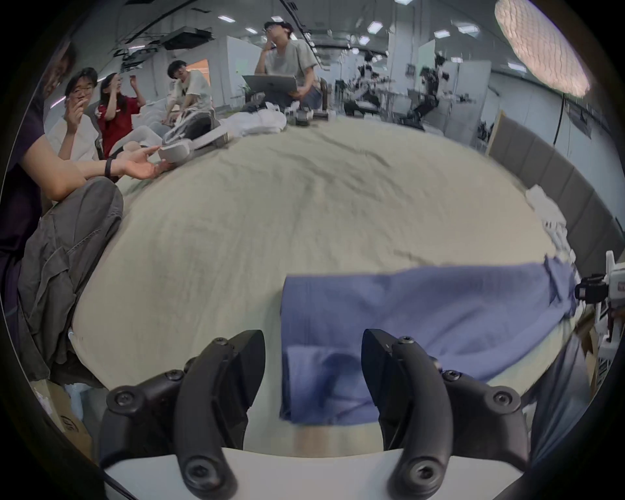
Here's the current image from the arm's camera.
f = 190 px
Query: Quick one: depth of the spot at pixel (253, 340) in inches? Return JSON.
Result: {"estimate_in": 3.8}
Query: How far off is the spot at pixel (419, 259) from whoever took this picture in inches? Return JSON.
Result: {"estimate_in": 8.0}
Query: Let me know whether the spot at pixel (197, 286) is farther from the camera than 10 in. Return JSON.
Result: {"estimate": false}
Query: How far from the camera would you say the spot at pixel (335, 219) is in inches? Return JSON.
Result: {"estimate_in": 9.6}
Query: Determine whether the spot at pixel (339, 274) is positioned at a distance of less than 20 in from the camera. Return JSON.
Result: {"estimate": true}
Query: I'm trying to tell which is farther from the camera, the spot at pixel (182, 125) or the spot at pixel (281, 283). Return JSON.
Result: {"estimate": "spot at pixel (182, 125)"}
